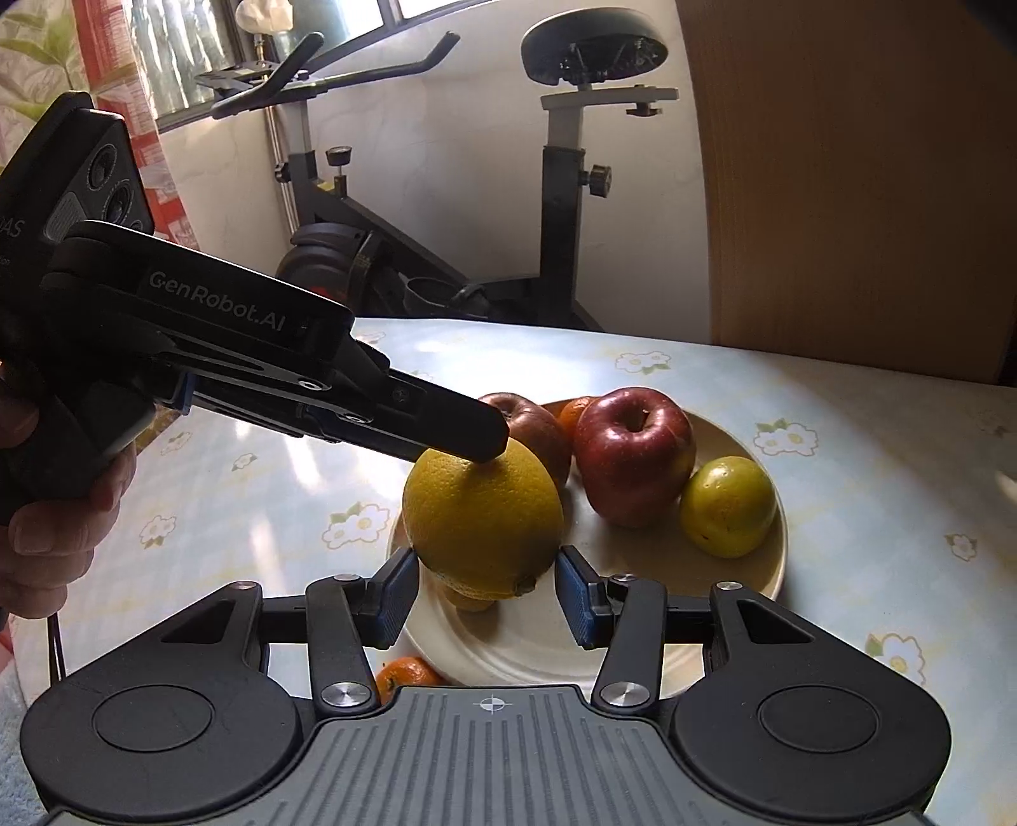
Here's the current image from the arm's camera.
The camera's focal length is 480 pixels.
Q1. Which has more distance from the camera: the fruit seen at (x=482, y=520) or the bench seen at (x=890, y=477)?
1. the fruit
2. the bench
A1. 2.

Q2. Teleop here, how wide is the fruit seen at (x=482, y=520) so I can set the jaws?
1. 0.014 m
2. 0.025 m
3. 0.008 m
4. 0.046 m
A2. 4.

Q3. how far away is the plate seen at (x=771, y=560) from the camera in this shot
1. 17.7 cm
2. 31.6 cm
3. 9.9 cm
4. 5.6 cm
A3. 1.

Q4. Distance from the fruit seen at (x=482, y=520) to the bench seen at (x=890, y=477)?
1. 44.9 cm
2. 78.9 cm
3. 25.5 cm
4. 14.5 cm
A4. 3.

